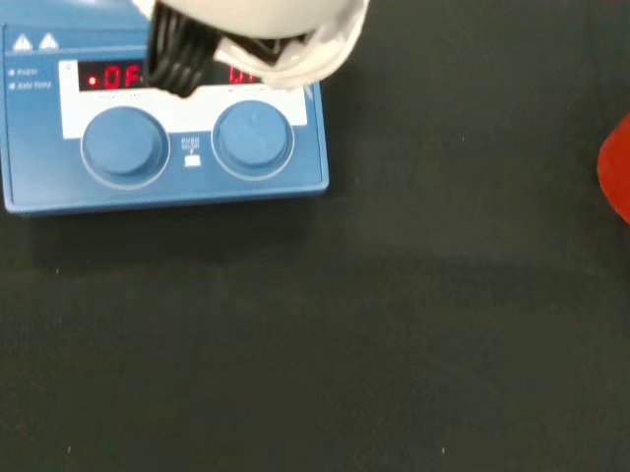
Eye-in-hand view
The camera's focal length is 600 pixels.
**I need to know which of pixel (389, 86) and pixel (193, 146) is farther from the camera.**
Pixel (389, 86).

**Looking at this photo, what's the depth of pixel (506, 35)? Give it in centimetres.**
40.7 cm.

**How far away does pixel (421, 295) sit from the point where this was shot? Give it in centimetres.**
32.2 cm.

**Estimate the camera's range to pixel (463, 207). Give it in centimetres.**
34.6 cm.

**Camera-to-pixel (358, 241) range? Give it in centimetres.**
33.1 cm.

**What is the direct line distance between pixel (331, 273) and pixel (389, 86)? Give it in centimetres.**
13.4 cm.

